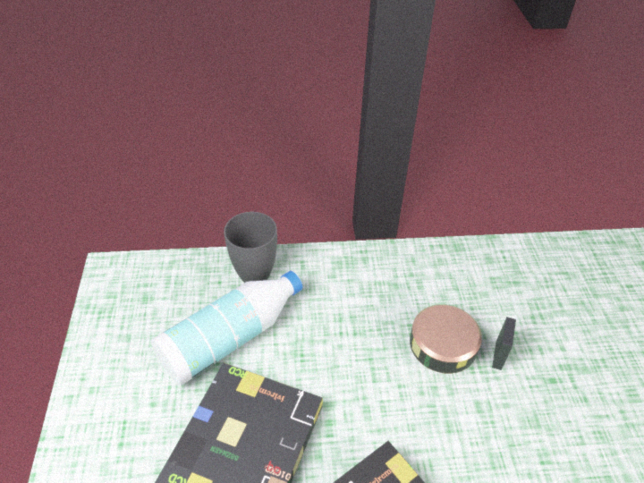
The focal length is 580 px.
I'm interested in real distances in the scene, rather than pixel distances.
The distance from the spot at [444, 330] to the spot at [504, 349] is 74 millimeters.
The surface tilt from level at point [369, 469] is 0°.
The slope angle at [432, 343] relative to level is 0°.
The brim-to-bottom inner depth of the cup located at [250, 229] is 82 millimeters.
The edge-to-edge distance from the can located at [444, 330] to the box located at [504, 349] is 21 millimeters.
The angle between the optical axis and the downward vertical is 43°.
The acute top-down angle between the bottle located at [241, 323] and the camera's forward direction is 48°.
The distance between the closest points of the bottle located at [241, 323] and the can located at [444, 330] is 149 millimeters.
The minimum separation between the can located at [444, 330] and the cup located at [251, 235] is 199 millimeters.
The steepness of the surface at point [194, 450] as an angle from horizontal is 0°.
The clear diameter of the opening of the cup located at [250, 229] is 64 millimeters.
